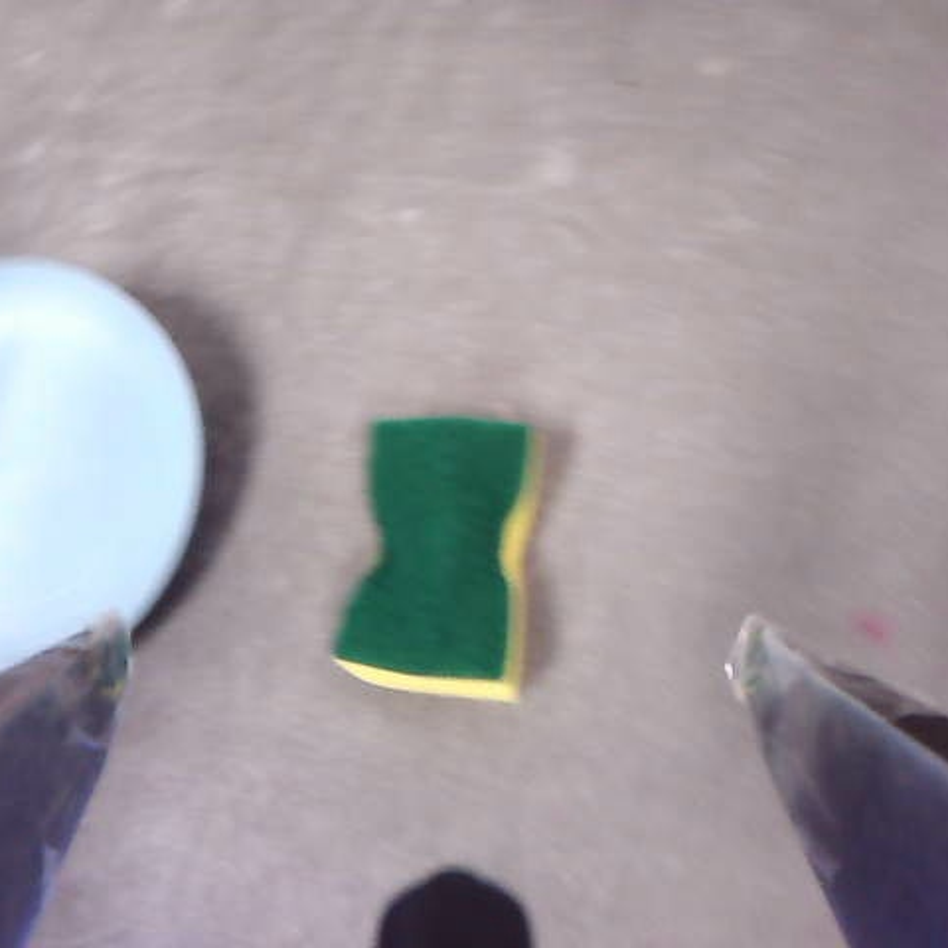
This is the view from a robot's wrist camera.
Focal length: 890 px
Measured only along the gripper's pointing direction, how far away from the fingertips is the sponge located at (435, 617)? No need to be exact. 6 in ahead.
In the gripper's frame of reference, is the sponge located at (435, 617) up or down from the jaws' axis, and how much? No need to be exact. Go 4 in down.
